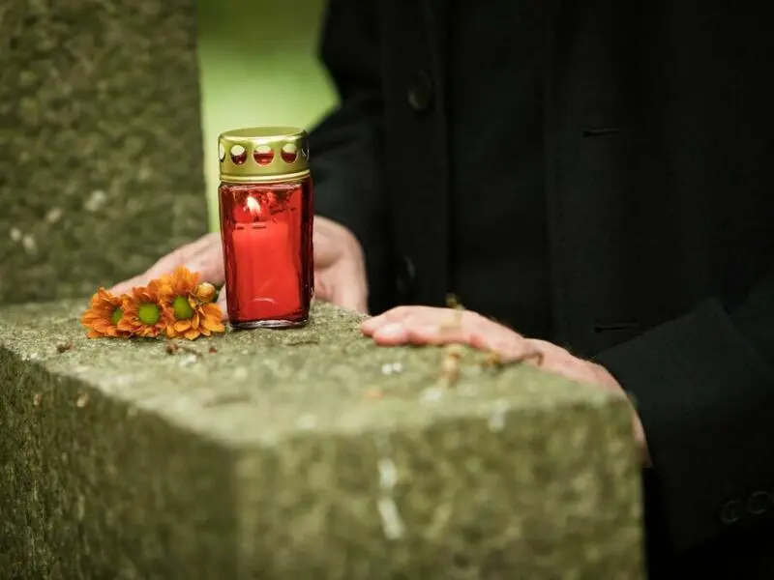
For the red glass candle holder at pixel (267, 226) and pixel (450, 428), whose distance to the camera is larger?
the red glass candle holder at pixel (267, 226)

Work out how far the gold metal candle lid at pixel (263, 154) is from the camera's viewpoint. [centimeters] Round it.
120 centimeters

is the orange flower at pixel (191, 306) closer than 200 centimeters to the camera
yep

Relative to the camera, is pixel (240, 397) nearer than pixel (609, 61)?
yep

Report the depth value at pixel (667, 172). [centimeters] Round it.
139 centimeters

